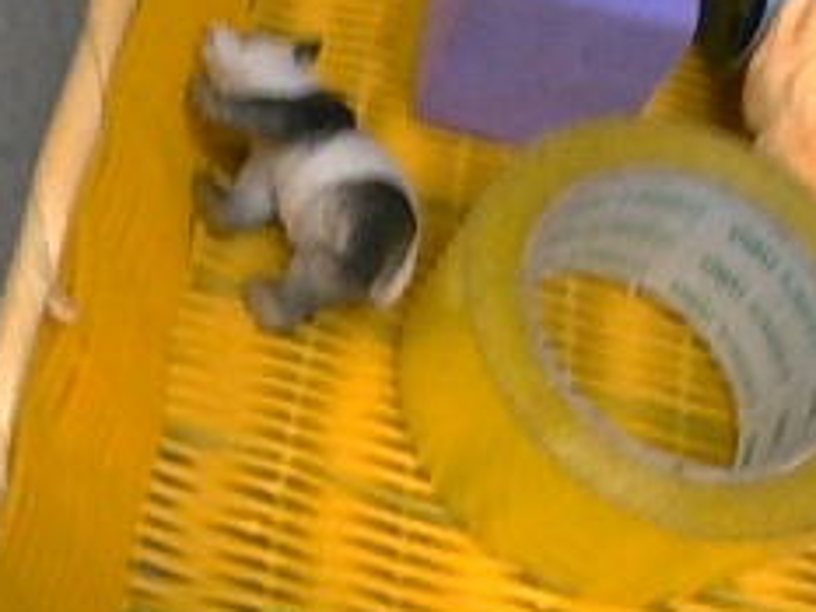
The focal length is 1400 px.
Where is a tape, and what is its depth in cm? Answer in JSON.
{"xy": [670, 211], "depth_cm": 34.9}
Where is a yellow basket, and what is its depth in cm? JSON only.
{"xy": [180, 473], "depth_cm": 32.9}
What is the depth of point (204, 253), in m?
0.359
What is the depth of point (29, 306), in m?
0.270
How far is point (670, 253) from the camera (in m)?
0.363
